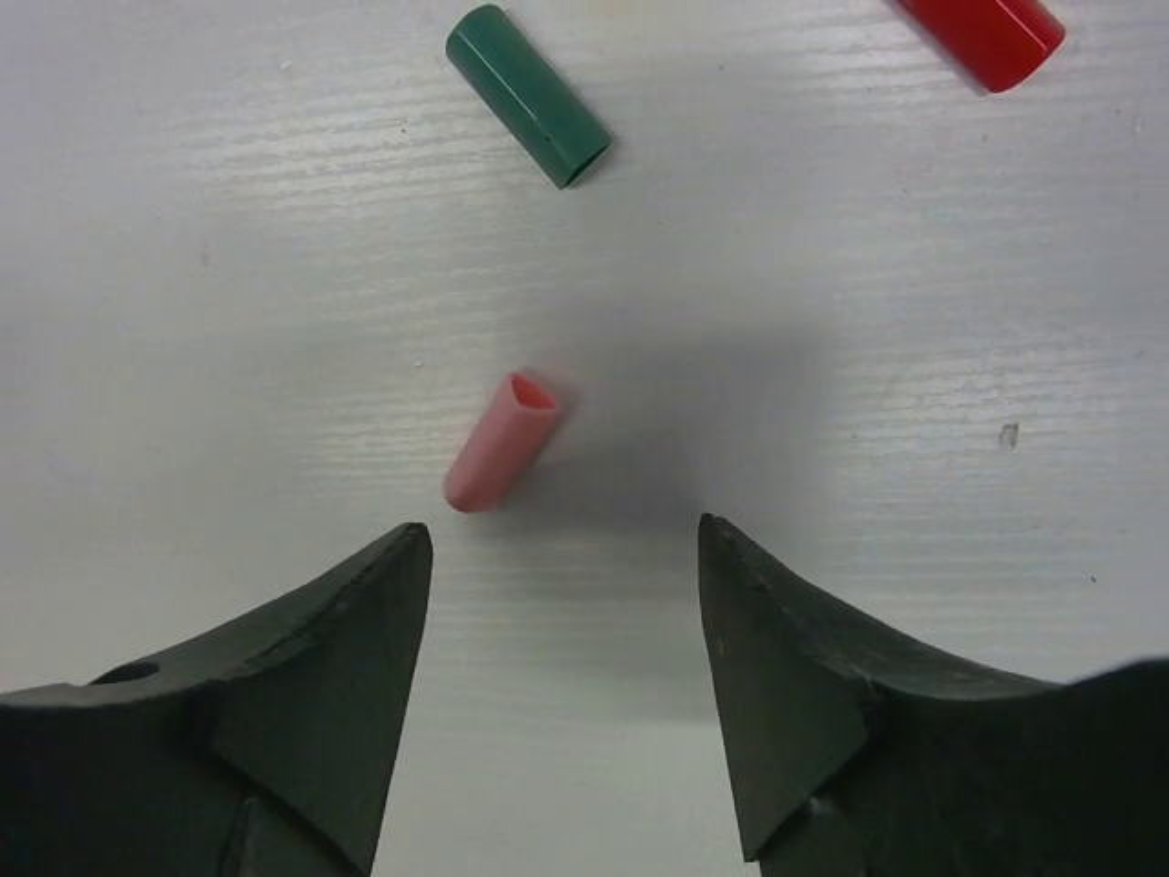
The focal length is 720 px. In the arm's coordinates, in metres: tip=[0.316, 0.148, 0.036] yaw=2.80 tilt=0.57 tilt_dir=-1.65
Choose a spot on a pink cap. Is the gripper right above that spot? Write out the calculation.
Pink cap: at (517, 424)
Where the gripper would land: (569, 520)
Gap right in the picture ~ -0.008 m
Gap up in the picture ~ 0.024 m
Picture right, in the arm's axes = (cos(yaw), sin(yaw)) = (cos(2.80), sin(2.80)) = (-0.942, 0.335)
Picture up, in the arm's axes = (-sin(yaw), cos(yaw)) = (-0.335, -0.942)
Move = gap right * picture right + gap up * picture up = -0.008 * (-0.942, 0.335) + 0.024 * (-0.335, -0.942) = (-0.001, -0.025) m
Goal = tip + move = (0.316, 0.148) + (-0.001, -0.025) = (0.315, 0.123) m
Distance to move = sqrt((-0.001)**2 + (-0.025)**2) = 0.025 m
Lined up (within 0.02 m)? 0.025 >= 0.02, so no
